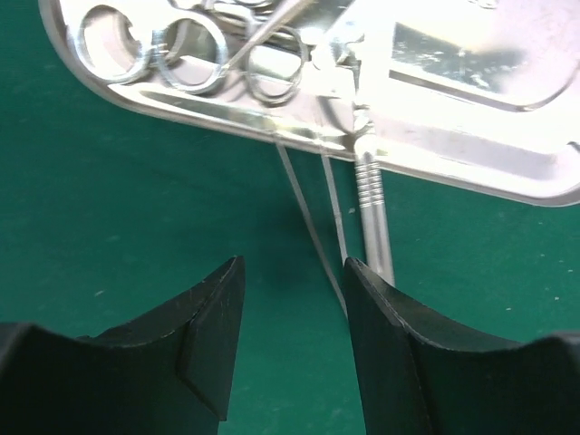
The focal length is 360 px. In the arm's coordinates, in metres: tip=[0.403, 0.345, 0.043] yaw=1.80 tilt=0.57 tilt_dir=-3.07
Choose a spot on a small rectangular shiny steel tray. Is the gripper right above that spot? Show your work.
Small rectangular shiny steel tray: pixel (474, 104)
Where the gripper would land: (289, 245)
Error right in the image ≈ 0.081 m
Error up in the image ≈ 0.064 m
Image right, in the arm's axes = (cos(yaw), sin(yaw)) = (cos(1.80), sin(1.80)) = (-0.227, 0.974)
Image up, in the arm's axes = (-sin(yaw), cos(yaw)) = (-0.974, -0.227)
Move = error right · image right + error up · image up = 0.081 · (-0.227, 0.974) + 0.064 · (-0.974, -0.227) = (-0.081, 0.064) m
Target = tip + move = (0.403, 0.345) + (-0.081, 0.064) = (0.322, 0.409) m
Length of the move = √((-0.081)² + 0.064²) = 0.103 m
Lined up (within 0.02 m)? 0.103 ≥ 0.02, so no
